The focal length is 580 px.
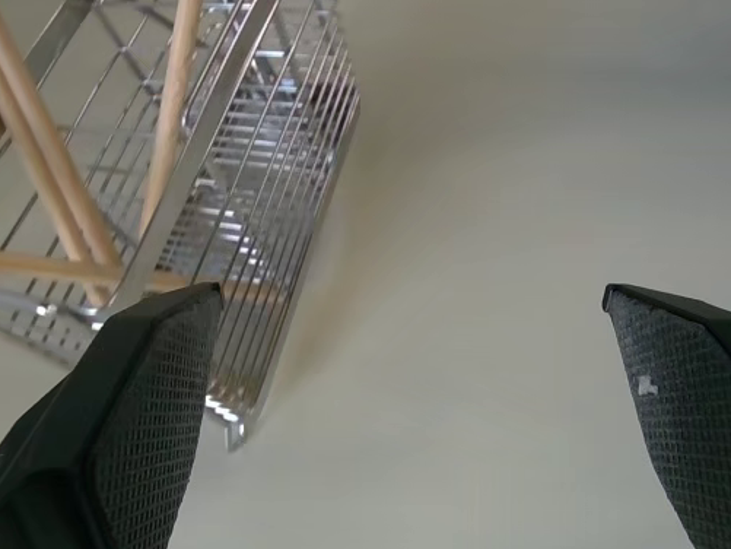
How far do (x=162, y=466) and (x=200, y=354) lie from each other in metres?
0.02

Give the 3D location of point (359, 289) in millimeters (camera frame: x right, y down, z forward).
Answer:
(-3, 8, 287)

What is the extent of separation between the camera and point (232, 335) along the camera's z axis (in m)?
0.27

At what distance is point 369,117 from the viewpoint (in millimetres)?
336

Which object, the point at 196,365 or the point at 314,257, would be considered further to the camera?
the point at 314,257

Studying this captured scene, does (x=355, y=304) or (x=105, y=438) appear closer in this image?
(x=105, y=438)

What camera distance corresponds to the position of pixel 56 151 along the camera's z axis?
20.6cm

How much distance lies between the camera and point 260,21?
0.656 feet

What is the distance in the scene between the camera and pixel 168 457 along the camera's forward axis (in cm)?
7.7

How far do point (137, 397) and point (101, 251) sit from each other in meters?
0.17

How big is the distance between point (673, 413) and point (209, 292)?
0.07m

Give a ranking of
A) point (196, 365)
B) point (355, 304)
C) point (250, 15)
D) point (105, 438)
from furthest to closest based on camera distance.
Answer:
point (355, 304)
point (250, 15)
point (196, 365)
point (105, 438)

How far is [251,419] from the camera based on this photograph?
0.27m

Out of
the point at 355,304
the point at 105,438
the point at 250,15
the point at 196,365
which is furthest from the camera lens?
the point at 355,304

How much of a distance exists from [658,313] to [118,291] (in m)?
0.13

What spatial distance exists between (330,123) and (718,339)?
0.889ft

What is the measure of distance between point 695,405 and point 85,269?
0.20 metres

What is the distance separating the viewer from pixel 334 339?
0.911 ft

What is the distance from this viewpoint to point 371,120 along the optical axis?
33.6 cm

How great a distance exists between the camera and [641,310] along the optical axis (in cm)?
9.2

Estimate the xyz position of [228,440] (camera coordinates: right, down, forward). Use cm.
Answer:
(-6.2, 7.6, 26.3)

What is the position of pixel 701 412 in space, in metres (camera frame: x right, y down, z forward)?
(0.045, 0.018, 0.076)
